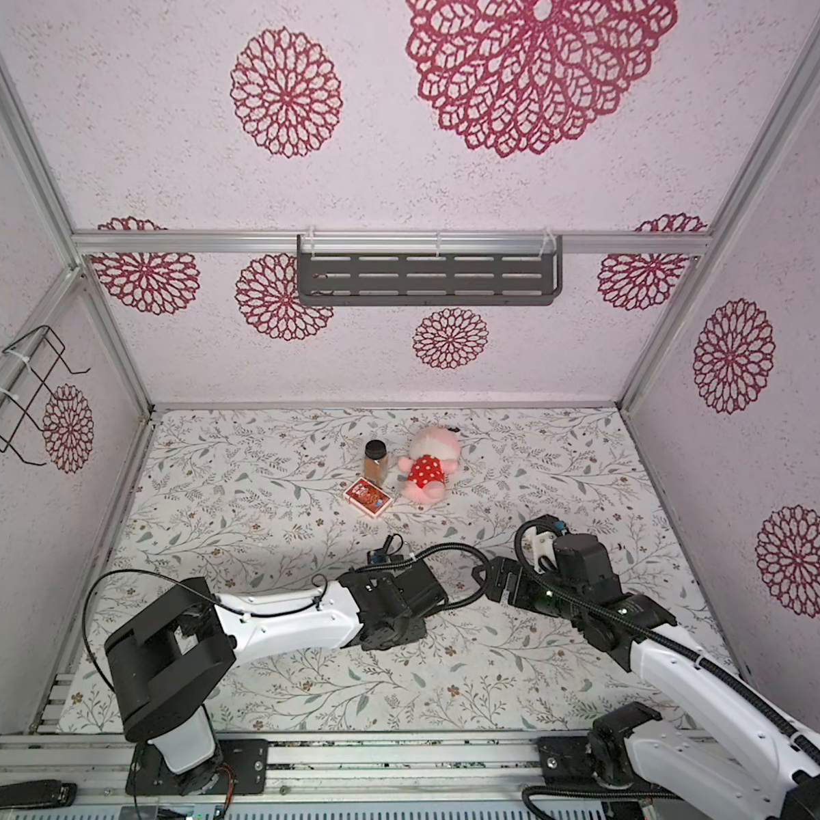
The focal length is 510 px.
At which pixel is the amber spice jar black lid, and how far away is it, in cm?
(375, 458), 102.6 cm
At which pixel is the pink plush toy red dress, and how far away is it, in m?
(434, 452), 1.066 m
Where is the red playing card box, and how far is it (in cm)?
(372, 500), 104.6 cm
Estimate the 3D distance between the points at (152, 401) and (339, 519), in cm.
59.8
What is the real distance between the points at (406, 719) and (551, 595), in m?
0.31
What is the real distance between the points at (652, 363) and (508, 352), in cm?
32.5
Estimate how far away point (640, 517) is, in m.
1.04
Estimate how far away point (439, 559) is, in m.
0.98
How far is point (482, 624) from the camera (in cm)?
89.8
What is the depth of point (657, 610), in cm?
59.7
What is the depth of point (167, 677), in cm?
44.2
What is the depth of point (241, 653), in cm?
47.1
